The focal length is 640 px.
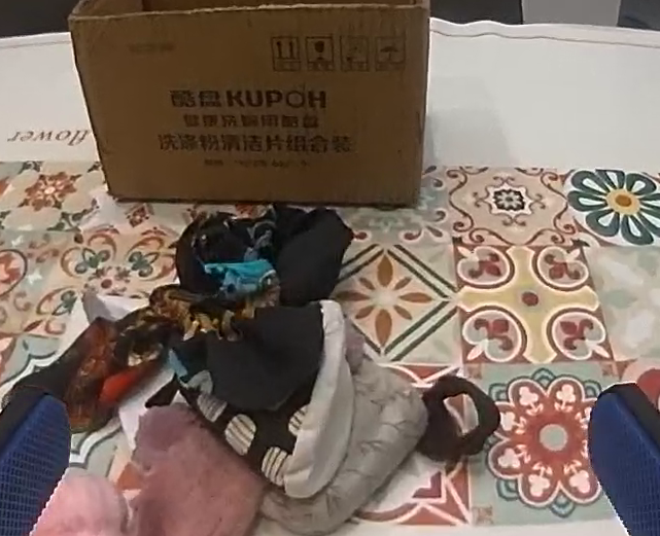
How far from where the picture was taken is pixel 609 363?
0.34m

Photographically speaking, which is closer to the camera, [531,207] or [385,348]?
[385,348]

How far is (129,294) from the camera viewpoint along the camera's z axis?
39.7 centimetres

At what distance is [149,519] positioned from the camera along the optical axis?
260 millimetres

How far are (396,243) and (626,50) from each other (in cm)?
42.8

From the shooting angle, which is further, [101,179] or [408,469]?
[101,179]

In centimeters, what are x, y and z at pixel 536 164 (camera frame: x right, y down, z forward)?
(16.5, -8.0, 48.1)

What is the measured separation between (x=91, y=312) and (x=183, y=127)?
0.470 feet

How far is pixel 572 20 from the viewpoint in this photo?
1459 mm

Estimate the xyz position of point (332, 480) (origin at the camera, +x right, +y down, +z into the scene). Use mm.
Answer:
(1, 95, 271)

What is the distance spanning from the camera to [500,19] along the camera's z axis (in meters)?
0.73

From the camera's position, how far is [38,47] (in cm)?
70.8

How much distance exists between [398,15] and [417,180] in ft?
0.40

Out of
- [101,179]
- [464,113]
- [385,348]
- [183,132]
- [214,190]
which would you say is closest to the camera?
[385,348]

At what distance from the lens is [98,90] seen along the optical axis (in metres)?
0.39

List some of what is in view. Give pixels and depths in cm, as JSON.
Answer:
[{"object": "grey quilted pouch", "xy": [369, 432], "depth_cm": 28.9}]

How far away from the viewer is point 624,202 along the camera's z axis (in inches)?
17.46
